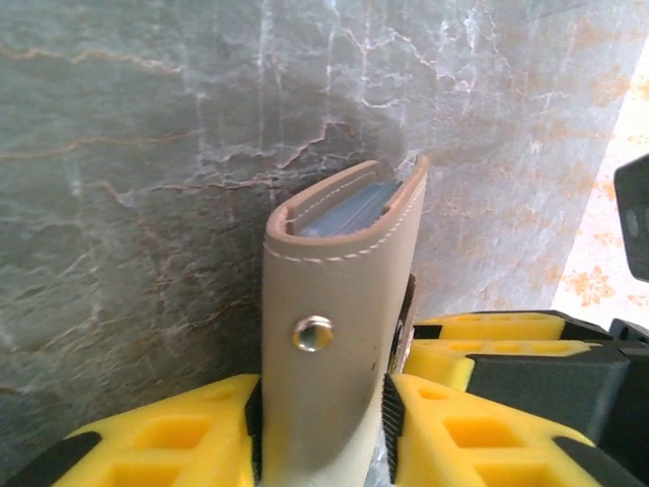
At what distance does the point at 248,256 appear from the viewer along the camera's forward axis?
0.10 m

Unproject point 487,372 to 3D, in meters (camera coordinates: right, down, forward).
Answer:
(0.047, 0.036, 0.110)

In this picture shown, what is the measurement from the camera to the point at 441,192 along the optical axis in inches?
6.54

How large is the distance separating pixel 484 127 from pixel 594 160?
390 millimetres

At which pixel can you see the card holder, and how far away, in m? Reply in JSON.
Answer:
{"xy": [335, 305], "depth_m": 0.067}

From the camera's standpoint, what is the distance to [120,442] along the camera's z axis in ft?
0.20

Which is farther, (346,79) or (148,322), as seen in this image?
(346,79)

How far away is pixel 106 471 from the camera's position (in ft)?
0.18

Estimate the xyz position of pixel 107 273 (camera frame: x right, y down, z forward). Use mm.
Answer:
(-37, 5, 70)

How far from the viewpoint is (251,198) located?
9.0 cm

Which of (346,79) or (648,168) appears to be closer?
(346,79)

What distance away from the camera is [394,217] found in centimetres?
7.6

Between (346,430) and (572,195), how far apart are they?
435mm

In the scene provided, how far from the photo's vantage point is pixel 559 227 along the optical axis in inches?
16.32

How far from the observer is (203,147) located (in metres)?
0.08

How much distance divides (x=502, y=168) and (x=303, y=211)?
17.1 centimetres

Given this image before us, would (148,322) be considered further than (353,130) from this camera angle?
No
